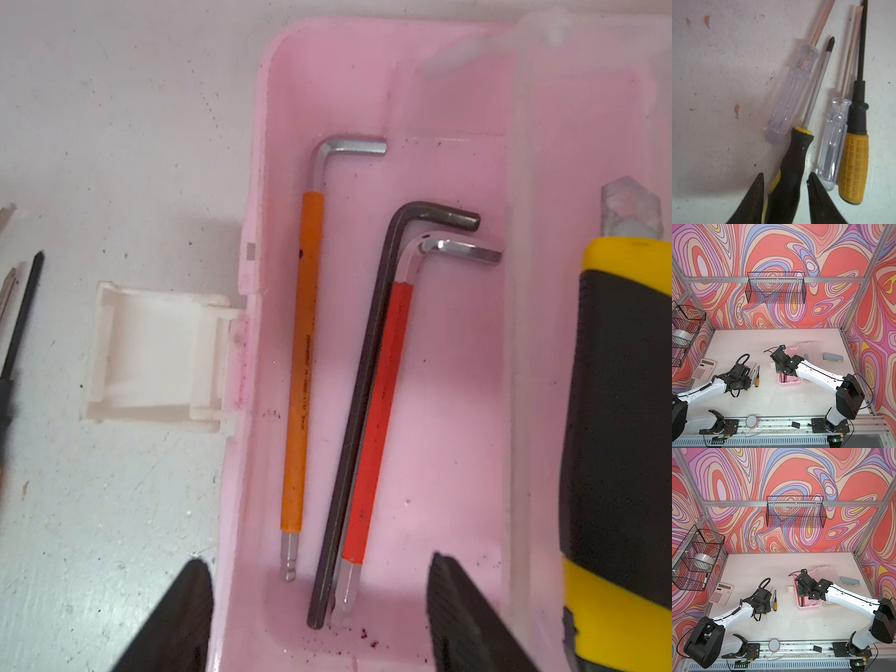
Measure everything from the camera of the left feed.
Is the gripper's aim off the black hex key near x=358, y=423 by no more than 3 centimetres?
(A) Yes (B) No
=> B
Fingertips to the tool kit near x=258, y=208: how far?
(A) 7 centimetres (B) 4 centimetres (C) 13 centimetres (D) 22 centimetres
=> C
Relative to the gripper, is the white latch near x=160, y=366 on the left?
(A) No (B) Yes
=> B
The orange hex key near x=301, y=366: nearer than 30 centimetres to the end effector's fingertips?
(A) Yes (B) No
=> A
